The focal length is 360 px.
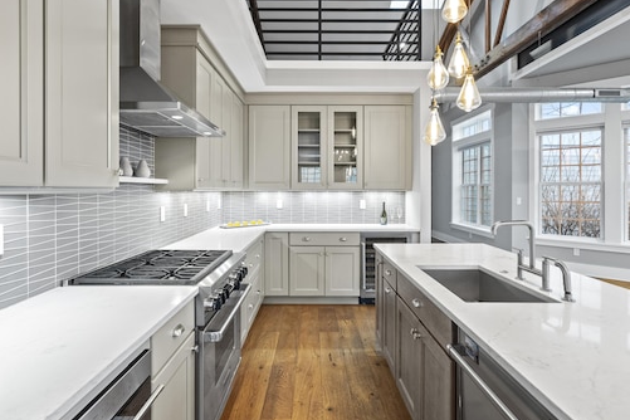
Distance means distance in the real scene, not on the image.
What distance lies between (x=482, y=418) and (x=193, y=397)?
4.18ft

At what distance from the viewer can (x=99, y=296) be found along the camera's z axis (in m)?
1.60

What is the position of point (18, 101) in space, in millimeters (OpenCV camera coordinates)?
(-848, -313, 1012)

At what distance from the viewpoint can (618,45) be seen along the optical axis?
13.8 ft

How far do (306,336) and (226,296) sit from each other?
1575mm

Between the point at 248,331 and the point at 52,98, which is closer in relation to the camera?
the point at 52,98

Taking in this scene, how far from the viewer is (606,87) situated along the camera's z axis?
5045 mm

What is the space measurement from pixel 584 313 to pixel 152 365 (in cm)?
160

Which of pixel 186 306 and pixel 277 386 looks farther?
pixel 277 386

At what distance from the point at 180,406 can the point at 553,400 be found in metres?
1.43

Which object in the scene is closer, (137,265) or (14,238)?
(14,238)

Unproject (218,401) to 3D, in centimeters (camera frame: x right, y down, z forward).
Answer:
(-55, 109, 210)

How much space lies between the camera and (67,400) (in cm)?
82

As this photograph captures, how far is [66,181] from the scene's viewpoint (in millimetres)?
1227

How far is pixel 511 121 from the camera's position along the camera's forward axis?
575cm

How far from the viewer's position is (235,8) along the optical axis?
8.04 feet

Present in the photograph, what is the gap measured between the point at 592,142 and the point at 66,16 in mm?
6898

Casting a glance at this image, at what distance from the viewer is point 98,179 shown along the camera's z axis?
56.8 inches

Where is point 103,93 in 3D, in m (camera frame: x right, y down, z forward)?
(-0.87, -0.48, 1.46)

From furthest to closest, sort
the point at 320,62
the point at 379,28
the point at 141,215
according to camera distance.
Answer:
the point at 379,28, the point at 320,62, the point at 141,215

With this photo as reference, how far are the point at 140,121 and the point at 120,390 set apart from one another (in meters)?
1.55

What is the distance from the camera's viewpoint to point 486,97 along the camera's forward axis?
4.80 metres

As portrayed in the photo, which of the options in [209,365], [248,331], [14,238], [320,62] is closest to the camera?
[14,238]
